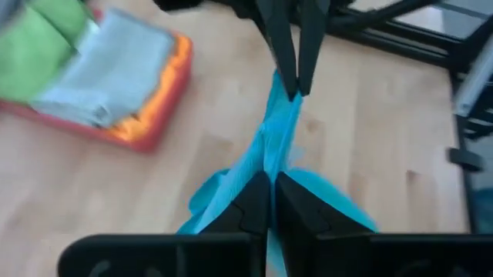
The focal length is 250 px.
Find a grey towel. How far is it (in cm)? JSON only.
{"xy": [105, 85], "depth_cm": 32.3}
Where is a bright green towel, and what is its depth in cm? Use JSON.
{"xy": [35, 47], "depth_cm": 33.7}
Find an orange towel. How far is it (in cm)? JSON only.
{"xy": [131, 129], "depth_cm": 29.8}
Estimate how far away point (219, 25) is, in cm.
48.0
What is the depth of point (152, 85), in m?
0.342
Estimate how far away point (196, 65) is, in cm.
43.5
